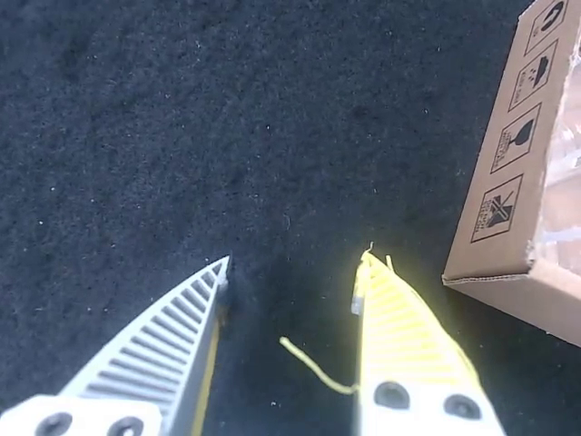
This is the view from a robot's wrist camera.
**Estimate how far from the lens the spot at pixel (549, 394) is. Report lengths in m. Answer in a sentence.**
The spot at pixel (549, 394) appears at a camera distance of 0.163 meters.

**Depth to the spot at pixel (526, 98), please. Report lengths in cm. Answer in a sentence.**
Along the camera's viewing axis, the spot at pixel (526, 98) is 16.4 centimeters out.

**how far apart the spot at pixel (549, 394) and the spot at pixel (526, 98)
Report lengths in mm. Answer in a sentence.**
Going straight from the spot at pixel (549, 394) to the spot at pixel (526, 98) covers 118 millimeters.

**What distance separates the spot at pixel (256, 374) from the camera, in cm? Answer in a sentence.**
The distance between the lens and the spot at pixel (256, 374) is 15.2 centimeters.

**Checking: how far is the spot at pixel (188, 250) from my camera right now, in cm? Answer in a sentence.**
Measured from the camera, the spot at pixel (188, 250) is 16.0 centimeters away.

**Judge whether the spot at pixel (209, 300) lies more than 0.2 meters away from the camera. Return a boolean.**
False

